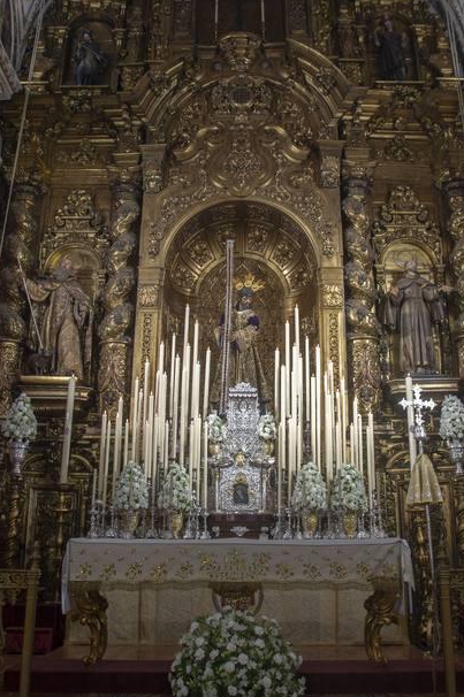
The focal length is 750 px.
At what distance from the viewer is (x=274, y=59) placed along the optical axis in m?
12.8

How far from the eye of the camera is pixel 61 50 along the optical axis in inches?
530

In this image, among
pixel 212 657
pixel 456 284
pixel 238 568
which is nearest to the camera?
pixel 212 657

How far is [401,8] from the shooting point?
44.9ft

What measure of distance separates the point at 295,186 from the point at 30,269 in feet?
14.6

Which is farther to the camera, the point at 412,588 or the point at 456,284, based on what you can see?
the point at 456,284

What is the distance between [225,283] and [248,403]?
330cm

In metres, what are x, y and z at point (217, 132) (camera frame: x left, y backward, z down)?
(0.25, -12.63, -3.66)

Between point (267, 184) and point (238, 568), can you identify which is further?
point (267, 184)

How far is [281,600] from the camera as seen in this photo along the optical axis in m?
7.22

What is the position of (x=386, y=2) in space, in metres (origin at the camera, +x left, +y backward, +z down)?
(-2.85, -13.67, -6.40)

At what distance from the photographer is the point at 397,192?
1239 centimetres

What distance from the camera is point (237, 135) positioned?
12579mm

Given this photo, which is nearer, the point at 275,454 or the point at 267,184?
the point at 275,454

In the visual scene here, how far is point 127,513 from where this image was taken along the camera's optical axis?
8582 mm

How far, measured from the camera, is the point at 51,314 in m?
11.6

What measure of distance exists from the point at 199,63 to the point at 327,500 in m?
8.01

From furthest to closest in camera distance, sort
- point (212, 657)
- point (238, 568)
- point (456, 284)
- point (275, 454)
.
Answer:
point (456, 284) > point (275, 454) > point (238, 568) > point (212, 657)

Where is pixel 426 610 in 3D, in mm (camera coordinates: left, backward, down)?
(-1967, -7643, 2643)

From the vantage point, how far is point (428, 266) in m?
12.0

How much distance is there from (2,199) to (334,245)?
5.48 metres

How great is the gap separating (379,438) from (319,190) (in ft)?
13.6

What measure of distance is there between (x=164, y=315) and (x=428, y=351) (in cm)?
408
